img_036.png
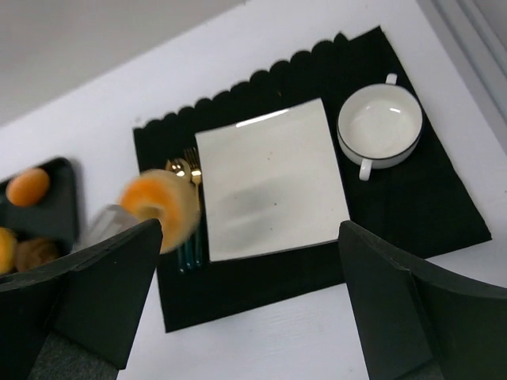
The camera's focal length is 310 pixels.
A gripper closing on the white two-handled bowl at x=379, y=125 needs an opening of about 11.3 centimeters.
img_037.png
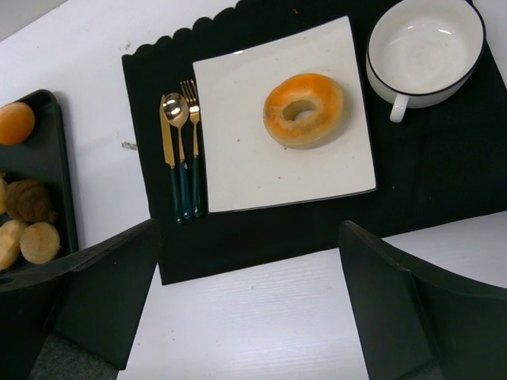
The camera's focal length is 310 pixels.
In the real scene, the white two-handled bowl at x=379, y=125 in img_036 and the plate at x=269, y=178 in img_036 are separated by 17.4 centimeters, point to point.
